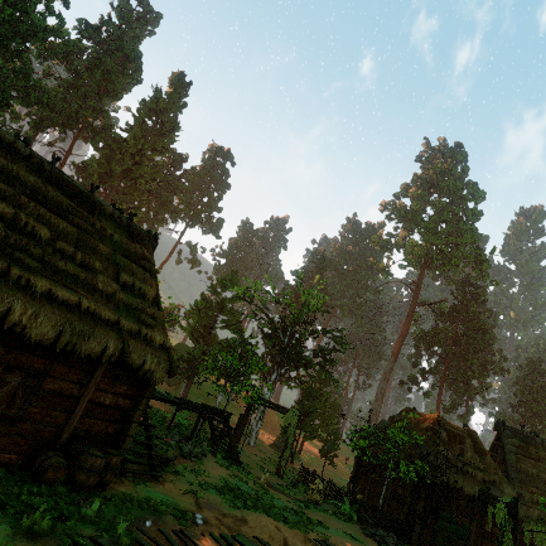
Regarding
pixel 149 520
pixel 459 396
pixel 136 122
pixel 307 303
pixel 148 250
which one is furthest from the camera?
pixel 459 396

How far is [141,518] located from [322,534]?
26.6 ft

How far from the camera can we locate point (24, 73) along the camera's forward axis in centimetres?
3700

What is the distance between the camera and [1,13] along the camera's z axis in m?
31.2

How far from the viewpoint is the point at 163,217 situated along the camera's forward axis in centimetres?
5867

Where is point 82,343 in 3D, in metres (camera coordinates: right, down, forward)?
(-4.99, 1.76, 11.00)

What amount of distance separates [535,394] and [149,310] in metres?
66.3

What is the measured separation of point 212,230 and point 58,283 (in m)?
49.3

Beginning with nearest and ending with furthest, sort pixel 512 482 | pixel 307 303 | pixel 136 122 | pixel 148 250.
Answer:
pixel 148 250 < pixel 512 482 < pixel 307 303 < pixel 136 122

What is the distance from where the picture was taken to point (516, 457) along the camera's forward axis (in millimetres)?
27045

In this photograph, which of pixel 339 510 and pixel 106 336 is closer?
pixel 106 336

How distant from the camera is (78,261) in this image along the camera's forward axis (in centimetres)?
1220

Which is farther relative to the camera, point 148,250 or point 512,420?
point 512,420

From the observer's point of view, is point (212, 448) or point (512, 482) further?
point (512, 482)

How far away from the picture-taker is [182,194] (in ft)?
210

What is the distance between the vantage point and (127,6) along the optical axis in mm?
54198

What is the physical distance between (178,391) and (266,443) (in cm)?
1093

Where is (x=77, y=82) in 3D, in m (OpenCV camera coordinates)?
(-23.80, -23.38, 46.87)

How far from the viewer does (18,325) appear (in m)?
9.61

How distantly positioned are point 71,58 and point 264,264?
4191 cm

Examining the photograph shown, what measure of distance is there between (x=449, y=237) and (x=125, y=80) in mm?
52969

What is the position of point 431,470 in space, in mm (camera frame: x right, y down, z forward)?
(8216, 9983, 22176)

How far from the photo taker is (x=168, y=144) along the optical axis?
52.2m
